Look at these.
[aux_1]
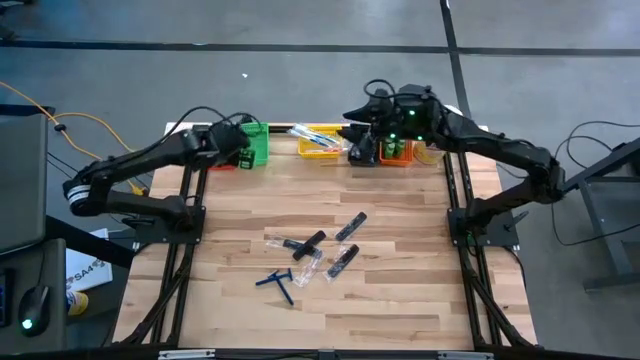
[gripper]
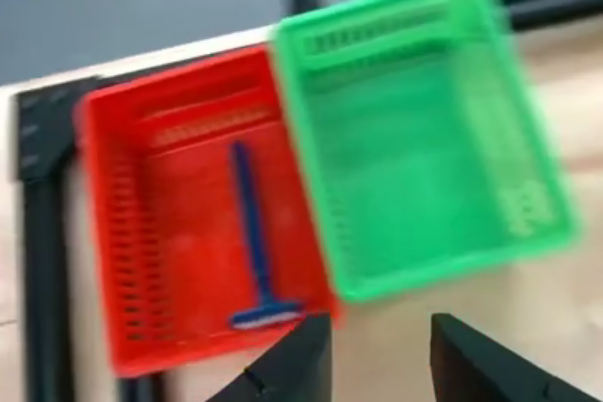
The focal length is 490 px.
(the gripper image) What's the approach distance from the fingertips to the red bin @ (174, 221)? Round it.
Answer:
19 centimeters
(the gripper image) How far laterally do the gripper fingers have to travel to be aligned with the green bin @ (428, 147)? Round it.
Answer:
5 centimeters to the right
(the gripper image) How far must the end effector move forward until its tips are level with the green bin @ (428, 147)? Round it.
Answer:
20 centimeters
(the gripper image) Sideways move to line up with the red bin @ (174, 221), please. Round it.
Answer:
11 centimeters to the left
